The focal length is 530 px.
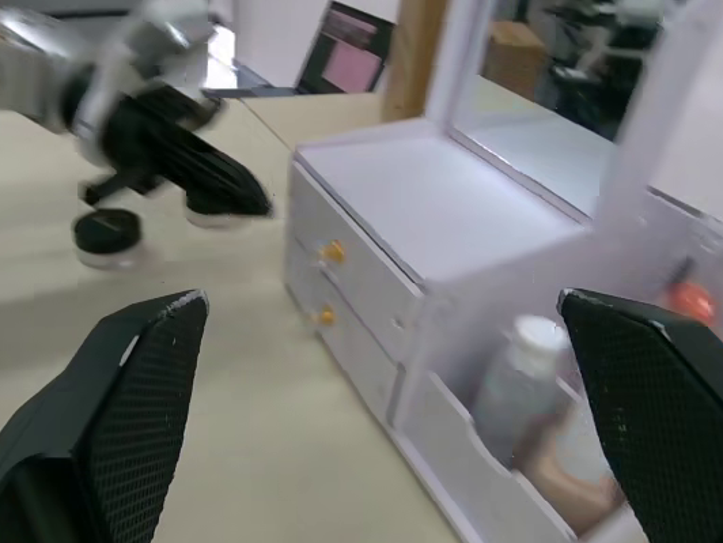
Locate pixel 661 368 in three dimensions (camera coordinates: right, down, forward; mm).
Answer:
(41, 13, 75)

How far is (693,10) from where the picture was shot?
236 mm

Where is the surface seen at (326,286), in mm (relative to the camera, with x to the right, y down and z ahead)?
(-22, 9, 342)

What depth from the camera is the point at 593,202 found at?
30.7 cm

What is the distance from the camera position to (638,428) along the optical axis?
0.08 meters

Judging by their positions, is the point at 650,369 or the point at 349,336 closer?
the point at 650,369

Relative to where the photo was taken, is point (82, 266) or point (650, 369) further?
point (82, 266)

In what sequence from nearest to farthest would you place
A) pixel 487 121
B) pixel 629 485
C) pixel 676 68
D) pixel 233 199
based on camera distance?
1. pixel 629 485
2. pixel 676 68
3. pixel 233 199
4. pixel 487 121

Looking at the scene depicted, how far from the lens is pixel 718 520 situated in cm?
6.6

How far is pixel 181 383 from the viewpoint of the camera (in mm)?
86

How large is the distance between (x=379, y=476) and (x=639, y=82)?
0.25 m

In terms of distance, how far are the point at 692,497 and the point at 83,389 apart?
0.08 metres

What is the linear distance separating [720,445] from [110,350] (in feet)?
0.25

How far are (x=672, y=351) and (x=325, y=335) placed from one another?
294mm

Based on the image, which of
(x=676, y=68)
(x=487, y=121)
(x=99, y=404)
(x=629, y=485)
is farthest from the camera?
(x=487, y=121)

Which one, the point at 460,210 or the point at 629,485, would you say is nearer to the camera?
the point at 629,485

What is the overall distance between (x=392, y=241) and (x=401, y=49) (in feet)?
1.25

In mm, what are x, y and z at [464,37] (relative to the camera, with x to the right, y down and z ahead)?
(70, -159, 360)

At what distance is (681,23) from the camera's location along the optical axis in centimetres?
23.8

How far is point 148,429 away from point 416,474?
9.81 inches

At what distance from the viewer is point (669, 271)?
322 mm

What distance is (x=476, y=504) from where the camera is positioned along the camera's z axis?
26.2 centimetres

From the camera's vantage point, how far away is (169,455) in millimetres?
81
